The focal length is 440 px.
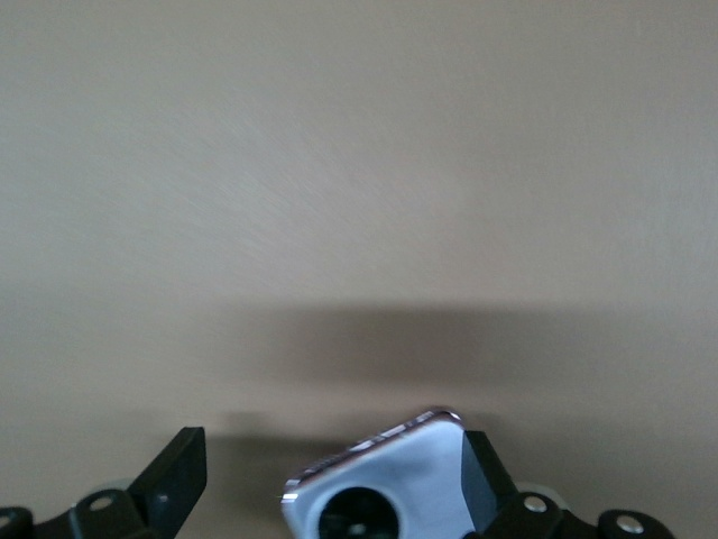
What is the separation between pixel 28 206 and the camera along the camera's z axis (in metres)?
0.175

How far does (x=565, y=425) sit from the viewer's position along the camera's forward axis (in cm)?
18.1

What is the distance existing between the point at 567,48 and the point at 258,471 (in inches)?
8.47

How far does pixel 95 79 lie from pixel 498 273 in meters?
0.181

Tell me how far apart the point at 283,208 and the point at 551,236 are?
11.0 centimetres

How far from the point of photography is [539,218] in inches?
6.99

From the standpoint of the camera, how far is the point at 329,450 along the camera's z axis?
18.1 centimetres

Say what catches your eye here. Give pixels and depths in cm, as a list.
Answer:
- lilac phone [387,483]: 16.8 cm

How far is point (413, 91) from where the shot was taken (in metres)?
0.175

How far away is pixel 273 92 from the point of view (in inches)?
6.88

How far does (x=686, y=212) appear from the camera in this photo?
17.8cm

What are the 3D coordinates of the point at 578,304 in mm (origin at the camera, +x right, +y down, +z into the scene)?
(89, 13, 179)

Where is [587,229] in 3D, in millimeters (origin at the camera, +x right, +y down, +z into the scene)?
(93, -18, 178)

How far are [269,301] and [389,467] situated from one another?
8.1cm

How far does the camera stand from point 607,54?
0.175 m
